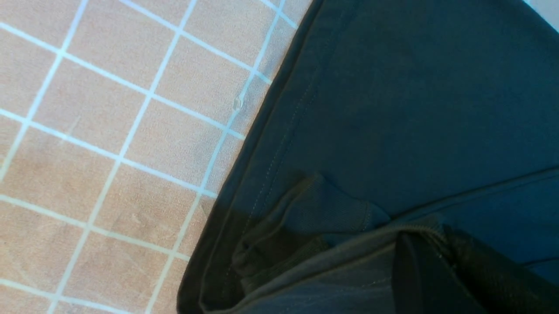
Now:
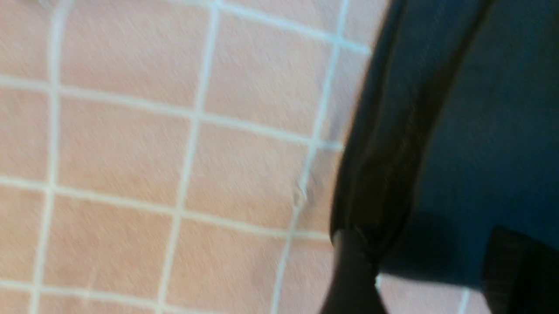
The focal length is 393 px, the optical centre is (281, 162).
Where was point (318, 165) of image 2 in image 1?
[253, 88]
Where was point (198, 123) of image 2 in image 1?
[179, 36]
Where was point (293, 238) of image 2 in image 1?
[227, 132]
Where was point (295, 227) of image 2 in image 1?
[230, 125]
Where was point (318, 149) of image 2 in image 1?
[255, 75]
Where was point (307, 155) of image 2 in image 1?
[247, 79]
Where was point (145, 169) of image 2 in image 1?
[134, 56]
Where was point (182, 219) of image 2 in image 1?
[152, 99]
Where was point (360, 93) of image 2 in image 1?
[287, 49]
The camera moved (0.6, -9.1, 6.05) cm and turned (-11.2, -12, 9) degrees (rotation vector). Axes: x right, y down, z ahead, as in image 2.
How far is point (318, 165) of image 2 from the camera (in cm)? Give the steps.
Match in image 1: (253, 88)
Lens distortion: small
With the camera's turn undone = (253, 88) rotated by (11.2, 12, -9) degrees = (318, 3)
Shift in y = 3 - 165 = -162 px
Pixels from centre = 3 - 162 = -159 px
Depth = (focal length × move down - pixels from centre × move ahead) / shift = (393 × (-9.1) - (-159) × 6.05) / (-162) = (-3576.3 - (-961.95)) / (-162) = -2614.35 / (-162) = 16.1 cm
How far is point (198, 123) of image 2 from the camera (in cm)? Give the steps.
Match in image 1: (179, 36)
Lens distortion: small
With the camera's turn undone = (179, 36) rotated by (11.2, 12, -9) degrees = (233, -36)
Shift in y = -36 - 123 = -159 px
Pixels from centre = -36 - 162 = -198 px
Depth = (focal length × move down - pixels from centre × move ahead) / shift = (393 × (-9.1) - (-198) × 6.05) / (-159) = (-3576.3 - (-1197.9)) / (-159) = -2378.4 / (-159) = 15.0 cm
